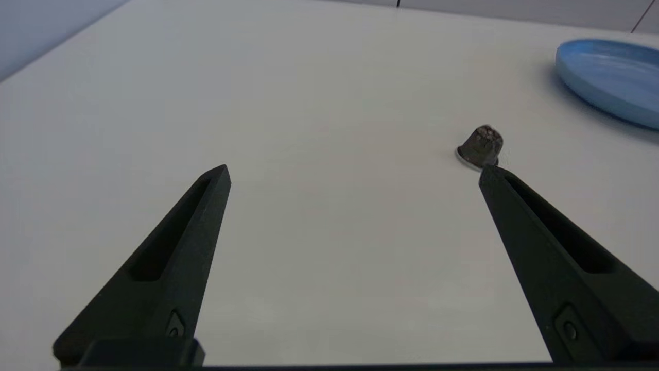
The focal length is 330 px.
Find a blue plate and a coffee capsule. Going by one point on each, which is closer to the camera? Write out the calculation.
Blue plate: at (613, 78), depth: about 41.9 cm
Coffee capsule: at (482, 147), depth: about 26.6 cm
Comparison: 26.6 < 41.9
Closer to the camera: coffee capsule
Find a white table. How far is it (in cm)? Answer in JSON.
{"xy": [318, 93], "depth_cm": 34.3}
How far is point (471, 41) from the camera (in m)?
0.49
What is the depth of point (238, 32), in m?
0.44
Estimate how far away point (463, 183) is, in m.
0.26
